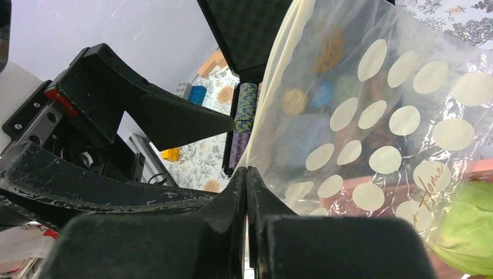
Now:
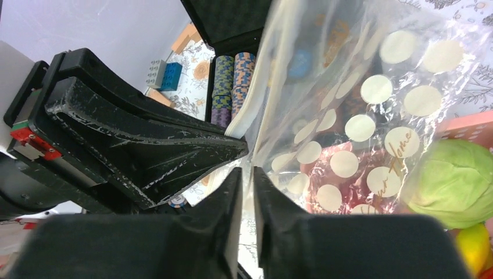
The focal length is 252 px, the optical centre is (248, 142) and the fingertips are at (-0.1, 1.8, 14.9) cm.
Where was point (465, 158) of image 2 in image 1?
[490, 202]
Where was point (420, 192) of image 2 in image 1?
[442, 233]
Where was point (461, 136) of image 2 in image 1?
[485, 179]
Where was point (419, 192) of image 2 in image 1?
[441, 233]
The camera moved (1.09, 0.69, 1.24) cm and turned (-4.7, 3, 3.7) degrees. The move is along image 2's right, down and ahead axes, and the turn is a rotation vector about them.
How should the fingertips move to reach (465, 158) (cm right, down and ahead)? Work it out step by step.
Match in image 1: (490, 202)
Lens distortion: small
With the camera's turn undone = (490, 202) rotated by (4.7, -3, -3.7) degrees = (465, 164)
Parallax in y = 164 - 158 = 6 px, too small to triangulate
Depth ≈ 22.7 cm
Right of the camera ≈ 19.8 cm
Down from the camera ≈ 1.5 cm
Offset = (right, down, depth) - fingertips = (19.8, 1.5, 22.7) - (-0.1, 1.8, 14.9) = (19.9, -0.3, 7.8) cm
Would the fingertips close on that exact spot? no
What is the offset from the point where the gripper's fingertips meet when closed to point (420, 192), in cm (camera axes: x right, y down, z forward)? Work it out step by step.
Match in image 1: (442, 233)
Lens distortion: small
With the camera's turn undone = (442, 233) rotated by (4.7, -3, -3.7) degrees = (422, 196)
Parallax in y = 196 - 192 = 4 px, too small to triangulate
Depth ≈ 24.1 cm
Right of the camera ≈ 16.6 cm
Down from the camera ≈ 4.9 cm
Offset = (right, down, depth) - fingertips = (16.6, 4.9, 24.1) - (-0.1, 1.8, 14.9) = (16.7, 3.1, 9.2) cm
Would the fingertips close on that exact spot? no
